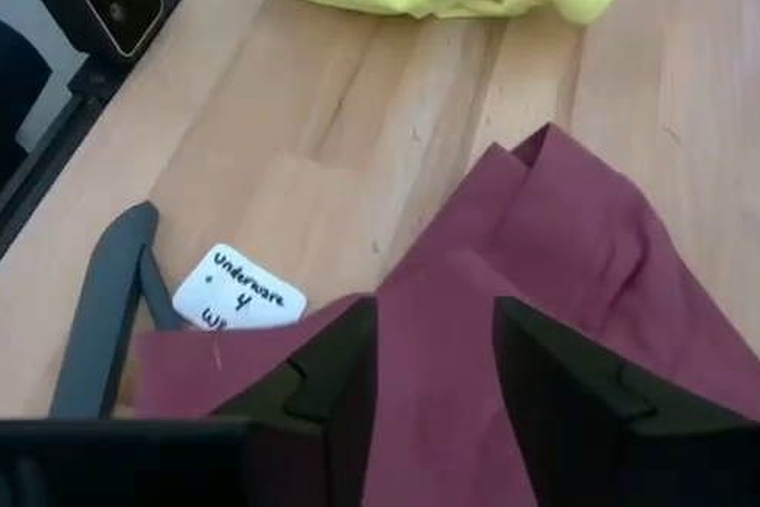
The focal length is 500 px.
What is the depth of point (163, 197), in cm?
23.7
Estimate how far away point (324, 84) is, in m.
0.270
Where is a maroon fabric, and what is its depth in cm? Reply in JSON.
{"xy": [554, 275], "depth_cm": 21.9}
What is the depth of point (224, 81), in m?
0.267
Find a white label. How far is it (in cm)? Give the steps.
Pixel: (238, 290)
Edge pixels: (191, 272), (276, 326)
Size in the image = sqrt((276 - 191)^2 + (326 - 272)^2) = 101 px
Physical size ≈ 4.5 cm
Distance from the camera = focal length * physical size / size in the image = 500 * 4.5 / 101 = 22.3 cm
